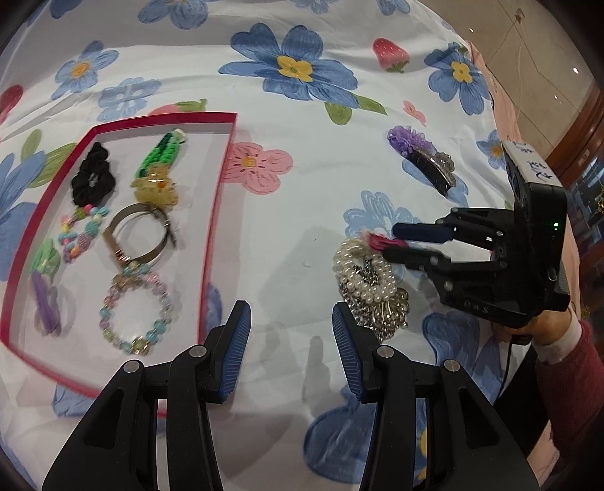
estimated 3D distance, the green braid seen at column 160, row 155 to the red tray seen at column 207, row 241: 5 in
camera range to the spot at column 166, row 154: 8 in
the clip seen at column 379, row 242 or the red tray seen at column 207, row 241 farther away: the clip
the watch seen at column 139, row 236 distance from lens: 7 in
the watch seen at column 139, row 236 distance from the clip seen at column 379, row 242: 8 in
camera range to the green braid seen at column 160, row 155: 8 in
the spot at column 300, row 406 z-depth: 5 in
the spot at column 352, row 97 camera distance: 15 in
